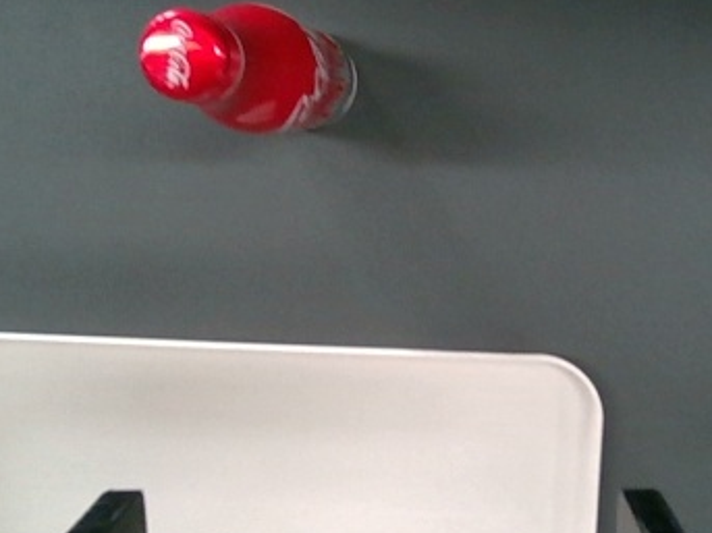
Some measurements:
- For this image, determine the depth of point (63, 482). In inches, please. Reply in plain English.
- Approximately 19.2 inches.
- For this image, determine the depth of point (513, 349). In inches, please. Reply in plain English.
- Approximately 17.3 inches.
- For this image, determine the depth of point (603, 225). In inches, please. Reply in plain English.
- Approximately 16.6 inches.
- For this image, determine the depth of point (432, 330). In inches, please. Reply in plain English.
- Approximately 17.5 inches.
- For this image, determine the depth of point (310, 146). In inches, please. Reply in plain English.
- Approximately 17.1 inches.
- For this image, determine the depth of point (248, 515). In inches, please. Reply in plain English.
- Approximately 18.8 inches.
